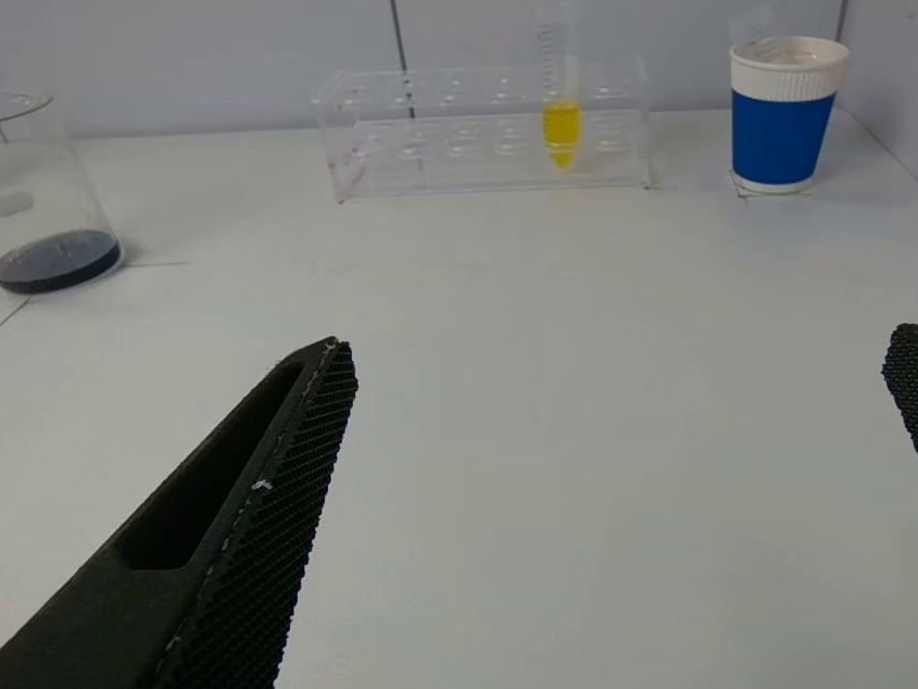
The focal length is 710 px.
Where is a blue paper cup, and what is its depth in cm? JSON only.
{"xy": [784, 67], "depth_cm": 44.5}
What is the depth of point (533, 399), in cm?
33.7
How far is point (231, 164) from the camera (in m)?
0.604
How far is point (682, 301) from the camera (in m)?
0.399
